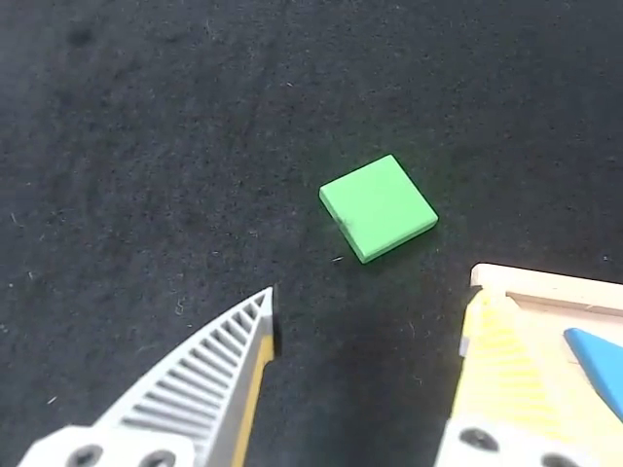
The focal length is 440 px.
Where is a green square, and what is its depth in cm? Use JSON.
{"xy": [379, 206], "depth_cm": 17.3}
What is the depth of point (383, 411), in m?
0.153
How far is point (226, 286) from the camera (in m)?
0.171
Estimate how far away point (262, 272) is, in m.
0.173
